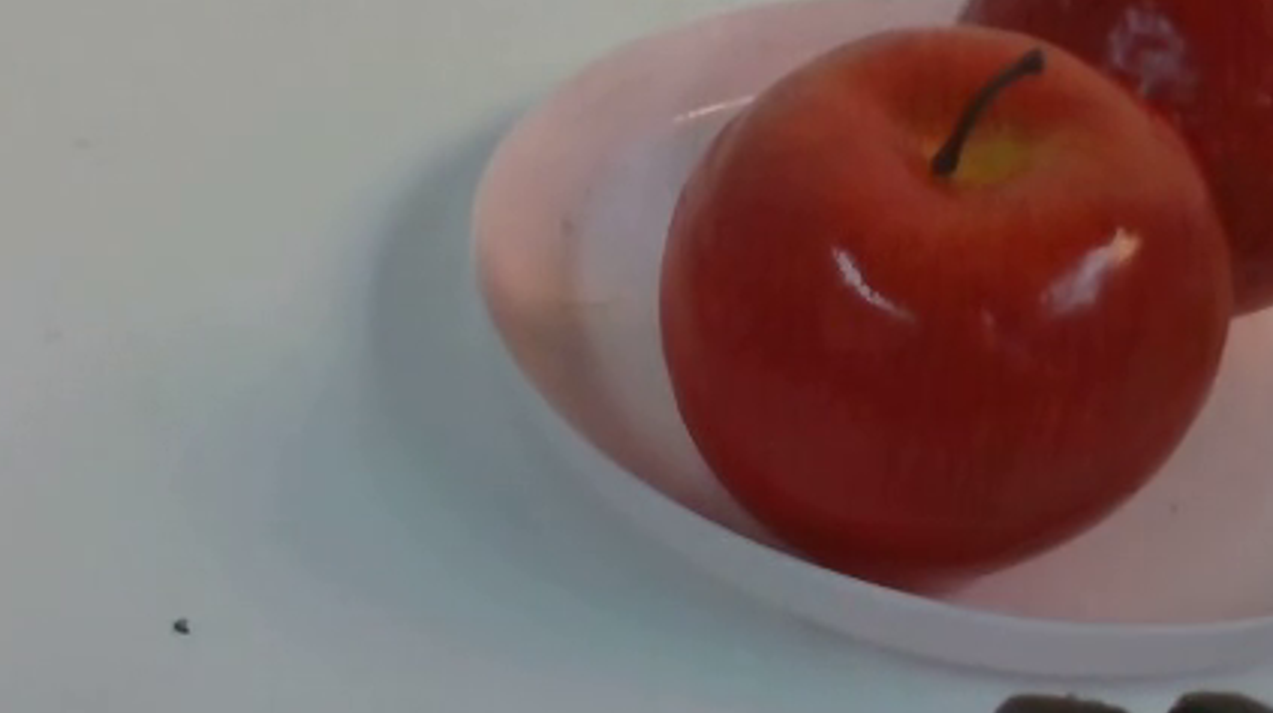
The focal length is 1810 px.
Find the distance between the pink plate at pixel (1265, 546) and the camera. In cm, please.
Approximately 29.1 cm.

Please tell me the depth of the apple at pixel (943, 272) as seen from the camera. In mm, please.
I'd estimate 235 mm.

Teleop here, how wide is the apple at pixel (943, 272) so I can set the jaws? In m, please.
Somewhere near 0.076 m.

